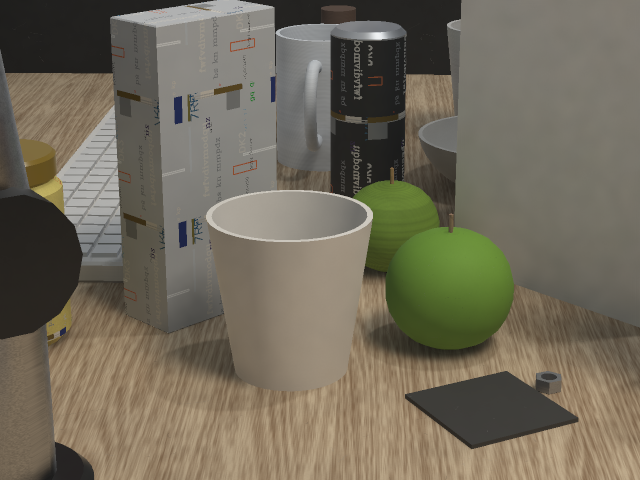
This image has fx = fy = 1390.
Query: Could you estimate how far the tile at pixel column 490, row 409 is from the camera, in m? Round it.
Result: About 0.70 m.
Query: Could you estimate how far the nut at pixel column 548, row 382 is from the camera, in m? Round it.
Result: About 0.72 m.
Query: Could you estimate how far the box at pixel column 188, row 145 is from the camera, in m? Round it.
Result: About 0.77 m.
